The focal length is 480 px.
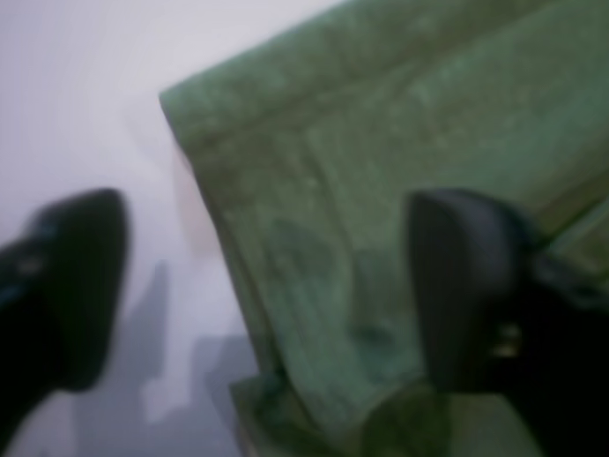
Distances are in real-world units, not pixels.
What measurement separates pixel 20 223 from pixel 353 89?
153mm

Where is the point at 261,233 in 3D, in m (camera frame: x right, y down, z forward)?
(-0.016, 0.002, 0.176)

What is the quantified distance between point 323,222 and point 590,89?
0.315ft

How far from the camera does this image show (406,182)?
151mm

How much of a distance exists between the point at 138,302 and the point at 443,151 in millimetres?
130

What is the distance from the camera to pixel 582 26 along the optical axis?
162 millimetres

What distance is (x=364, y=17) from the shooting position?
0.521 ft

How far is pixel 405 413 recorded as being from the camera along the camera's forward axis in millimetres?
171

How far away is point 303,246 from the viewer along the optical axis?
175mm

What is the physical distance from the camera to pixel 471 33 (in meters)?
0.16

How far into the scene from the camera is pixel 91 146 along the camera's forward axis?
191 mm

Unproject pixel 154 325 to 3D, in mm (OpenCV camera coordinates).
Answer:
(-62, 40, 193)

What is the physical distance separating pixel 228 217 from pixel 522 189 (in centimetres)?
9.8

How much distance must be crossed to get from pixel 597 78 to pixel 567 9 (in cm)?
2.4

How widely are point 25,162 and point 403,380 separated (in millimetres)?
176

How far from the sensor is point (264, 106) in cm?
16.1

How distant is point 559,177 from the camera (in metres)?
0.15

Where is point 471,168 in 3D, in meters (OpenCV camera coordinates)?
(0.050, -0.018, 0.149)
